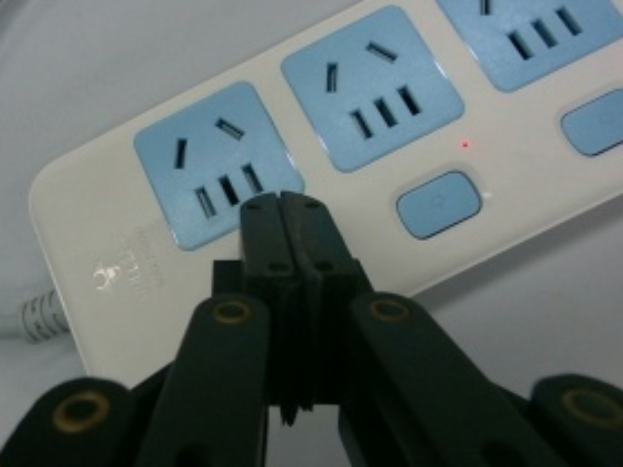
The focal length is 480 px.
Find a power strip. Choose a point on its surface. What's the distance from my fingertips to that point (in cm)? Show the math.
Where the fingertips would meet: at (281, 232), depth ≈ 11.4 cm
Power strip: at (497, 94), depth ≈ 11.3 cm
Ahead = object depth − fingertip depth = 11.3 − 11.4 = -0.1 cm
Right of the fingertips ≈ 5.1 cm
Down from the fingertips ≈ -3.2 cm
Distance = √(ahead² + right² + down²) = √((-0.1)² + 5.1² + (-3.2)²) = 6.0 cm
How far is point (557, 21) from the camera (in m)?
0.115
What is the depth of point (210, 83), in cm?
12.5
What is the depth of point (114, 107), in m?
0.161
